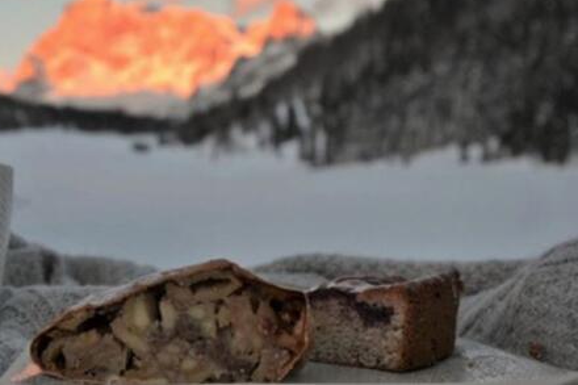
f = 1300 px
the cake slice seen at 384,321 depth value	0.756 metres
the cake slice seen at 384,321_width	0.054 metres
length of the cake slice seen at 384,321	0.085 metres
